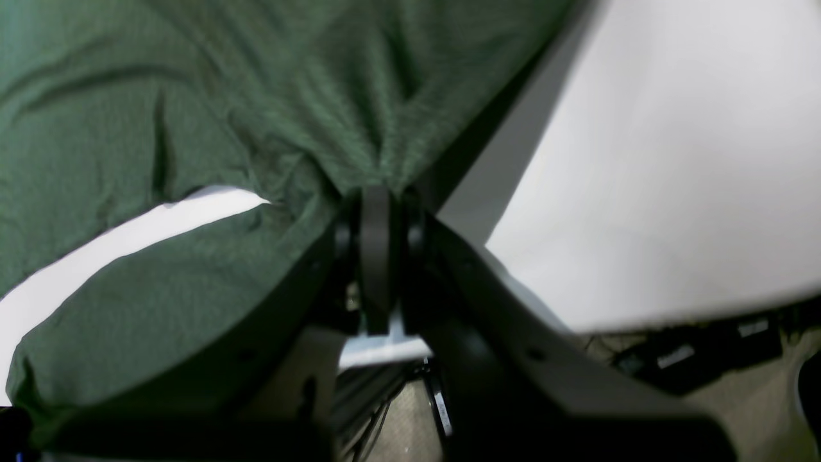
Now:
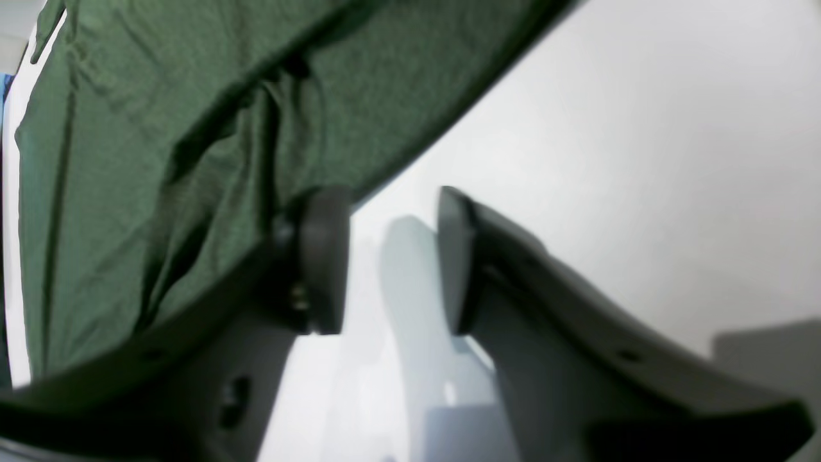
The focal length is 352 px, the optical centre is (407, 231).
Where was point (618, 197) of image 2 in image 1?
[725, 55]
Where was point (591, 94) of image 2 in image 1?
out of view
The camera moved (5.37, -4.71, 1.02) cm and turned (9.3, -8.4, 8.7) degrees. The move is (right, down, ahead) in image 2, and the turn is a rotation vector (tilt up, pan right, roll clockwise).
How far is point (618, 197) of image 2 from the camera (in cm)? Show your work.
Match in image 1: (725, 55)
Lens distortion: small
Corrected for the turn = (725, 55) rotated by (-9.3, 8.4, -8.7) degrees = (770, 50)
Parallax in x = 770 - 618 = 152 px
Pixels from centre = 770 - 407 = 363 px
Depth = (focal length × move right - pixels from centre × move ahead) / parallax = (352 × 5.37 - 363 × 1.02) / 152 = (1890.24 - 370.26) / 152 = 1519.98 / 152 = 10.0 cm
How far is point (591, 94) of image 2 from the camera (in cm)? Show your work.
Match in image 1: out of view, so can't triangulate
Depth ≈ 10.3 cm
